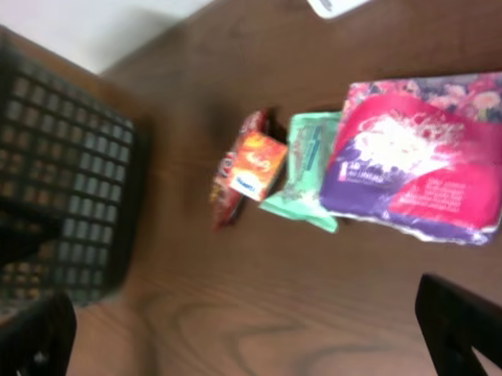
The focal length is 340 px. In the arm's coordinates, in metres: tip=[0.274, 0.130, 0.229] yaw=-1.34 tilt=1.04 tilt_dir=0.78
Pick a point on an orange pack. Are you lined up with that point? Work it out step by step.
Orange pack: pixel (260, 155)
Going straight down, the gripper lands at: (442, 322)
Error right in the picture ≈ -0.141 m
Error up in the picture ≈ 0.179 m
Picture right, in the arm's axes = (cos(yaw), sin(yaw)) = (cos(-1.34), sin(-1.34)) = (0.229, -0.973)
Picture up, in the arm's axes = (-sin(yaw), cos(yaw)) = (0.973, 0.229)
Move = error right × picture right + error up × picture up = -0.141 × (0.229, -0.973) + 0.179 × (0.973, 0.229) = (0.142, 0.178) m
Goal = tip + move = (0.274, 0.130) + (0.142, 0.178) = (0.416, 0.308) m
Distance to move = √(0.142² + 0.178²) = 0.228 m
Lined up (within 0.02 m)? 0.228 ≥ 0.02, so no
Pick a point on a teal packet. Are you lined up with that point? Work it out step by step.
Teal packet: pixel (293, 203)
Going straight down, the gripper lands at: (442, 322)
Error right in the picture ≈ -0.101 m
Error up in the picture ≈ 0.111 m
Picture right, in the arm's axes = (cos(yaw), sin(yaw)) = (cos(-1.34), sin(-1.34)) = (0.229, -0.973)
Picture up, in the arm's axes = (-sin(yaw), cos(yaw)) = (0.973, 0.229)
Move = error right × picture right + error up × picture up = -0.101 × (0.229, -0.973) + 0.111 × (0.973, 0.229) = (0.085, 0.124) m
Goal = tip + move = (0.274, 0.130) + (0.085, 0.124) = (0.359, 0.254) m
Distance to move = √(0.085² + 0.124²) = 0.150 m
Lined up (within 0.02 m)? 0.150 ≥ 0.02, so no
